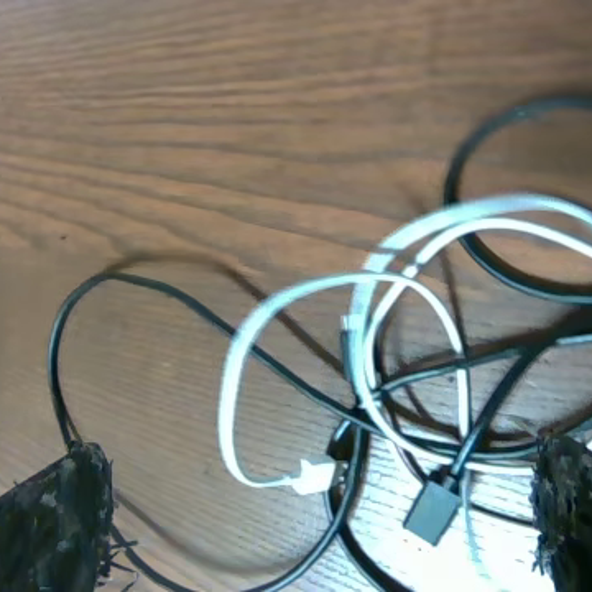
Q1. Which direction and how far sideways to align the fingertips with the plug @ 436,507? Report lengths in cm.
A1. 4.7 centimetres right

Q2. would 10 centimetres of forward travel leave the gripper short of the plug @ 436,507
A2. no

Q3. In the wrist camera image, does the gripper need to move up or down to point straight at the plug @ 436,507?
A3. down

